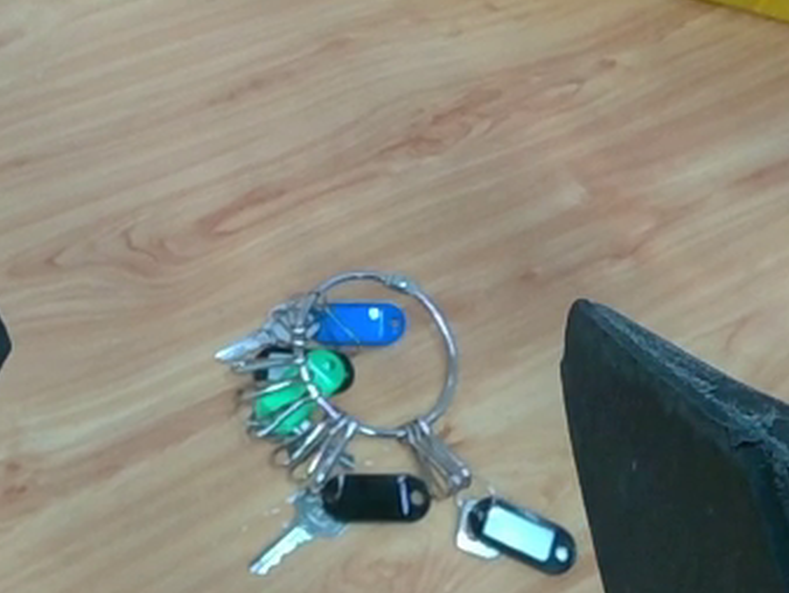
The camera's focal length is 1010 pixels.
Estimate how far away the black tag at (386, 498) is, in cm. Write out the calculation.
True size ≈ 5.0 cm
Edge pixels: (320, 498), (430, 498)
Apparent size = 430 - 320 = 110 px
Depth = focal length · true size / apparent size = 1010 · 5.0 / 110 = 45.9 cm
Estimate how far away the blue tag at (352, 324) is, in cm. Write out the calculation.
True size ≈ 4.3 cm
Edge pixels: (318, 324), (405, 324)
Apparent size = 405 - 318 = 87 px
Depth = focal length · true size / apparent size = 1010 · 4.3 / 87 = 49.9 cm
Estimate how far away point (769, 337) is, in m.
0.52
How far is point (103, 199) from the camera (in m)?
0.54
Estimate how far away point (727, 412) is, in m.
0.10
